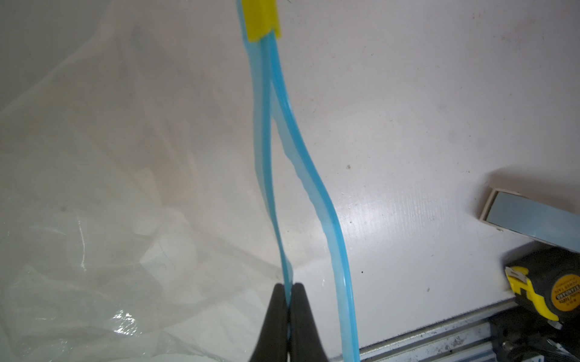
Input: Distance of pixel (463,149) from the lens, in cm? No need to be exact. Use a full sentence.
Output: The range from the camera to pixel (463,149) is 23 cm.
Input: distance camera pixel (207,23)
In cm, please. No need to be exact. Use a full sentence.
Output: Measured from the camera, pixel (207,23) is 19 cm away.
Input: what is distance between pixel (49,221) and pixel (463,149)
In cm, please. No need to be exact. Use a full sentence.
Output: The direct distance between pixel (49,221) and pixel (463,149) works out to 45 cm.
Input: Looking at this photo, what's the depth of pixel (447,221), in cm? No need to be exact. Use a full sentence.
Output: The range from the camera to pixel (447,221) is 24 cm.
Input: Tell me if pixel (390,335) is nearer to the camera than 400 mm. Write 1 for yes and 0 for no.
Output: 1
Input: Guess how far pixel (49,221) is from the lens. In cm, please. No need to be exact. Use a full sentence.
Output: The estimated depth of pixel (49,221) from the camera is 21 cm.
